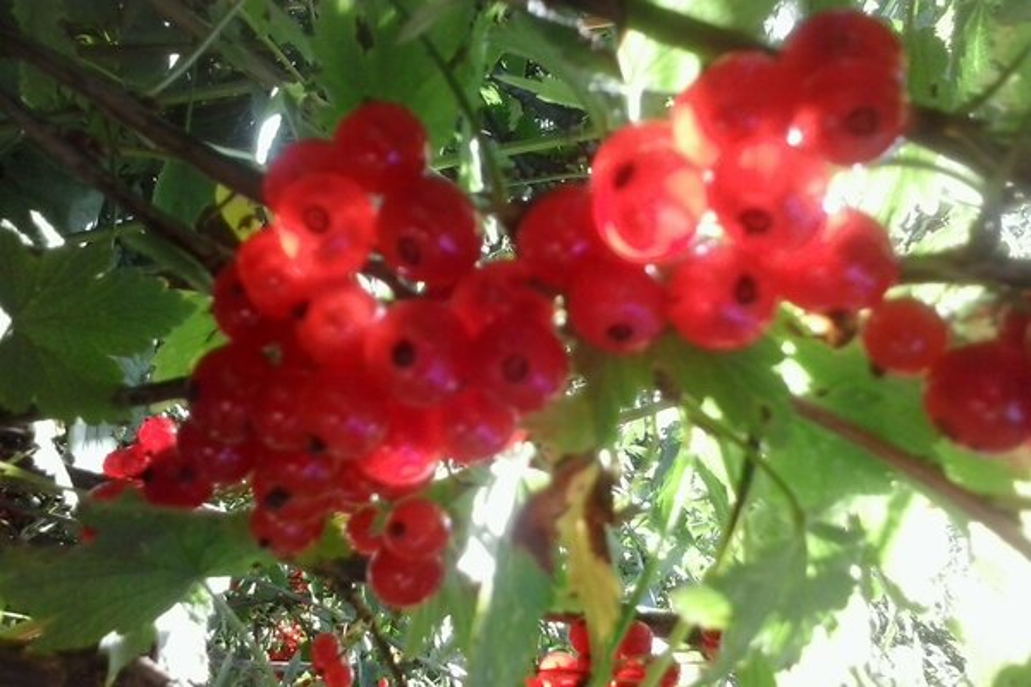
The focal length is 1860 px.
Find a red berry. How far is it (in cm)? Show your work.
Pixel: (645, 194)
Edge pixels: (633, 126), (658, 261)
Size in the image = √((658 − 633)² + (261 − 126)²) = 137 px
True size ≈ 1.1 cm
Depth = focal length × true size / size in the image = 1860 × 1.1 / 137 = 14.9 cm
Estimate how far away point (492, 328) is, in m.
0.153
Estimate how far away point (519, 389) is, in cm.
15.2
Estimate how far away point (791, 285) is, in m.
0.153
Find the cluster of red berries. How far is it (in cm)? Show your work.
Pixel: (746, 193)
Edge pixels: (598, 344), (894, 38)
Size in the image = √((894 − 598)² + (344 − 38)²) = 426 px
True size ≈ 3.4 cm
Depth = focal length × true size / size in the image = 1860 × 3.4 / 426 = 14.8 cm
